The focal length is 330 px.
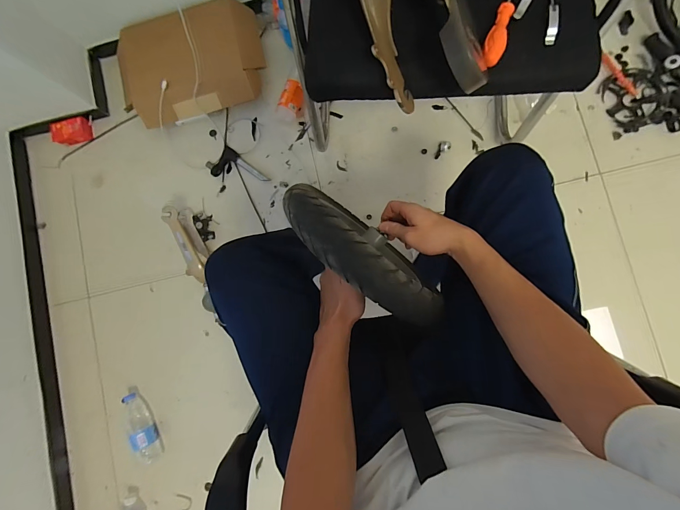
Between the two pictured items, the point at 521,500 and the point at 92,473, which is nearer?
the point at 521,500

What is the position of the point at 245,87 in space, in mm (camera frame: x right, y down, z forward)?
(-280, -499, 954)

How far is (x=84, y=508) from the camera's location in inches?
39.47

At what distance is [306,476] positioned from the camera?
1.110 feet

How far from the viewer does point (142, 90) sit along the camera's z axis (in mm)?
955

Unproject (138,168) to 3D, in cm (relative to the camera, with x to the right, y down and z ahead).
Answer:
(-63.5, -27.4, 101.7)

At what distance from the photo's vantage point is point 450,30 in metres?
0.42

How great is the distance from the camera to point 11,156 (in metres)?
1.03

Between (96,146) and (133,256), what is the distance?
0.38 meters

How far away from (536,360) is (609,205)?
85.5cm

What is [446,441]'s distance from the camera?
0.36 metres

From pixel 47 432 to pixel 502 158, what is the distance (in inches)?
54.72

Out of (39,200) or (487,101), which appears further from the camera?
(39,200)

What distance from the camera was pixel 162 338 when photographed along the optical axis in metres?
1.02

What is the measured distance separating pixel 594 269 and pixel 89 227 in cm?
155.1

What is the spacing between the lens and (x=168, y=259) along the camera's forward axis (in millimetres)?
1028

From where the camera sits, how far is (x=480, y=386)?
1.308 ft

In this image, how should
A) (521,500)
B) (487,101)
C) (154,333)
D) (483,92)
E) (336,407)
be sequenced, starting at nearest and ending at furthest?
(521,500), (336,407), (483,92), (487,101), (154,333)

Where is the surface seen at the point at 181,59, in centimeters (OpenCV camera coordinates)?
(-45.8, -56.7, 92.8)

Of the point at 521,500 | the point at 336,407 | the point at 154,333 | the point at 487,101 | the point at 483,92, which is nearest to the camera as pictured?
the point at 521,500

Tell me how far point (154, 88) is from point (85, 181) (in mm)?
382

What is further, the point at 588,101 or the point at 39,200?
the point at 39,200

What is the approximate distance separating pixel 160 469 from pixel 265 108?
3.765 ft
